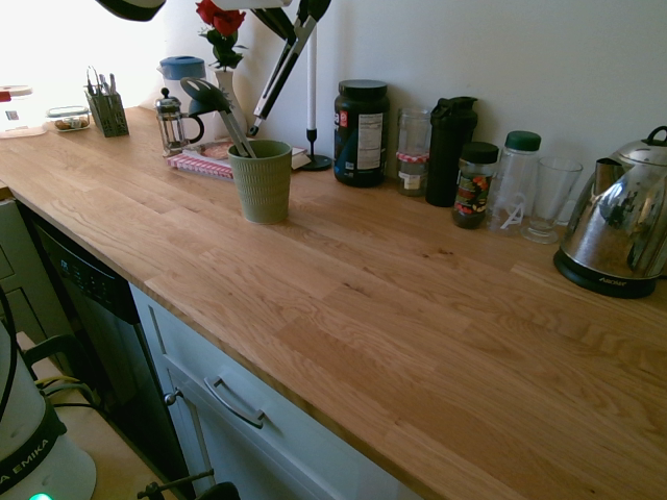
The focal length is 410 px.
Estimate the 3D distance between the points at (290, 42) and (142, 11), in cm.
27.7
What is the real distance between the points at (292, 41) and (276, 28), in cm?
3.6
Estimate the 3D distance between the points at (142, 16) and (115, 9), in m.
0.033
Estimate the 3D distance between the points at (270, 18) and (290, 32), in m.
0.048
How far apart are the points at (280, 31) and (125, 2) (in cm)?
27.8
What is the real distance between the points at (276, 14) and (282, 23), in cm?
2.1
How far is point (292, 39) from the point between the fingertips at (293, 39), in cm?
1.1
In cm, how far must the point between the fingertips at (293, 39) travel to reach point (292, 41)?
1.1
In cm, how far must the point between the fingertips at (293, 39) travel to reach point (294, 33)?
1.2
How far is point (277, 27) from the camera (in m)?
0.722
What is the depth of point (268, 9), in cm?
68.2
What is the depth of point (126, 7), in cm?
53.3
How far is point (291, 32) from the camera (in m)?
0.742
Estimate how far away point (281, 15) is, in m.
0.709
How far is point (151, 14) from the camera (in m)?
0.567
